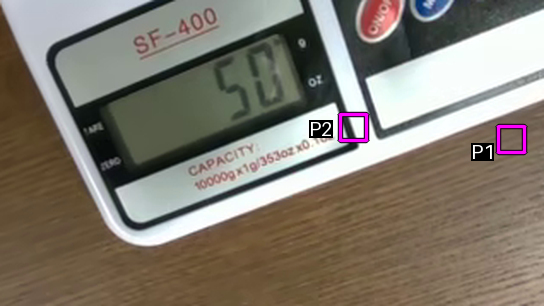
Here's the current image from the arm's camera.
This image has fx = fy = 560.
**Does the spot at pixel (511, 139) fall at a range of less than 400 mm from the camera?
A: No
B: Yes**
B

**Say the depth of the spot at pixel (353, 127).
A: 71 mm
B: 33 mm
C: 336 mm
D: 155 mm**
D

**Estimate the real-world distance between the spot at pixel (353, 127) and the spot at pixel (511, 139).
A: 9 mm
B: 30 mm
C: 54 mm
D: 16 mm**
C

